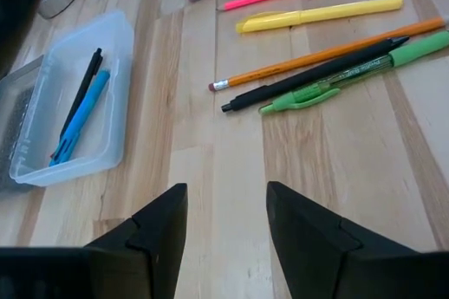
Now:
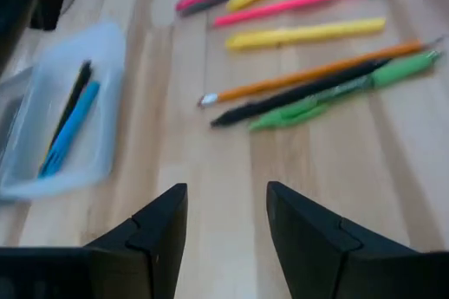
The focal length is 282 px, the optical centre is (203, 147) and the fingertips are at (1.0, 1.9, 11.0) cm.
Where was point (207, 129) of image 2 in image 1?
[219, 114]
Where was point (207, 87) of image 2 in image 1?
[218, 71]
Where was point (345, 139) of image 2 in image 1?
[360, 121]
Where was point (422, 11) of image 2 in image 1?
out of view
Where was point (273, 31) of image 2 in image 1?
[285, 13]
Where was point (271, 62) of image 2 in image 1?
[283, 45]
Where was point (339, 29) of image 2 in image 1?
[354, 8]
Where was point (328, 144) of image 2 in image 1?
[343, 127]
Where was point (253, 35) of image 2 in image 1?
[264, 17]
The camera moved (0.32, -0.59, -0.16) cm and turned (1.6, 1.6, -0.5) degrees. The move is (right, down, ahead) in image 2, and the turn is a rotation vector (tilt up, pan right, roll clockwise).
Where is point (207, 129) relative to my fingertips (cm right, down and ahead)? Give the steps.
Same point in image 1: (219, 114)
Lens distortion: small
Corrected for the turn = (219, 114) rotated by (-1.6, -1.6, 0.5) degrees = (211, 122)
Parallax in y = 122 - 129 = -7 px, too small to triangulate
Depth: about 25.7 cm
Right of the camera = (x - centre x) * depth / focal length = (207 - 203) * 25.7 / 282 = 0.4 cm
Down from the camera = (y - centre y) * depth / focal length = (129 - 147) * 25.7 / 282 = -1.6 cm
Offset = (right, down, depth) - fingertips = (0.4, -1.6, 25.7) - (1.0, 1.9, 11.0) = (-0.6, -3.5, 14.7) cm
Would the fingertips close on that exact spot? no
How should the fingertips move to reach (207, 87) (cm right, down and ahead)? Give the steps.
Same point in image 1: (218, 71)
Lens distortion: small
Corrected for the turn = (218, 71) rotated by (-1.6, -1.6, 0.5) degrees = (211, 80)
Parallax in y = 80 - 87 = -7 px, too small to triangulate
Depth: about 28.0 cm
Right of the camera = (x - centre x) * depth / focal length = (207 - 203) * 28.0 / 282 = 0.4 cm
Down from the camera = (y - centre y) * depth / focal length = (87 - 147) * 28.0 / 282 = -6.0 cm
Offset = (right, down, depth) - fingertips = (0.4, -6.0, 28.0) - (1.0, 1.9, 11.0) = (-0.6, -7.9, 17.0) cm
Would the fingertips close on that exact spot? no
